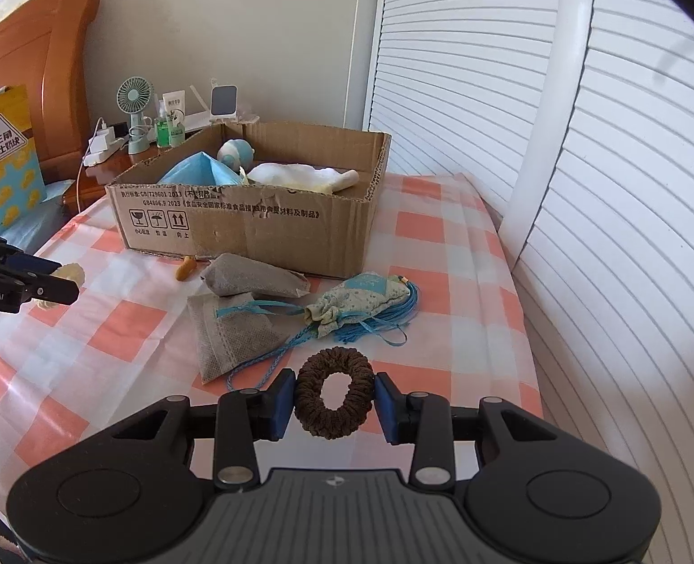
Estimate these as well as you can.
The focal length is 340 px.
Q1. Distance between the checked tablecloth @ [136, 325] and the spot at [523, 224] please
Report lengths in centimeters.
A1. 40.9 centimeters

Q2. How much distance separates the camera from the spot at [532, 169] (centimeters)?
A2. Depth: 32.5 centimeters.

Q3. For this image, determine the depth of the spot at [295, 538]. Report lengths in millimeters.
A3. Roughly 42 millimeters.

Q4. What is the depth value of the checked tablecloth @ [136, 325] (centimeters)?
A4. Looks like 22.2 centimeters.

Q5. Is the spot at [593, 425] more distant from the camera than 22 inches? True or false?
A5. false

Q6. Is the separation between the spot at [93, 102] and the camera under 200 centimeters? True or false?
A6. true

